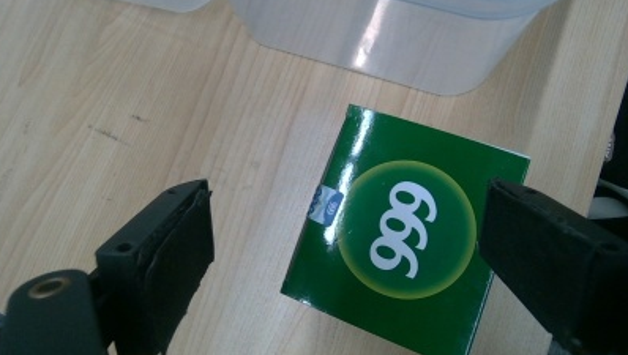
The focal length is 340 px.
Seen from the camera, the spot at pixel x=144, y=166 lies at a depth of 24.9 centimeters.
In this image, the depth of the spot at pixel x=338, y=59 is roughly 22.5 centimeters.
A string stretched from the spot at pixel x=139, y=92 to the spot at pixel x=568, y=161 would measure 29.7 centimeters.
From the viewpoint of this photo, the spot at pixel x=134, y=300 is 6.4 centimeters away.
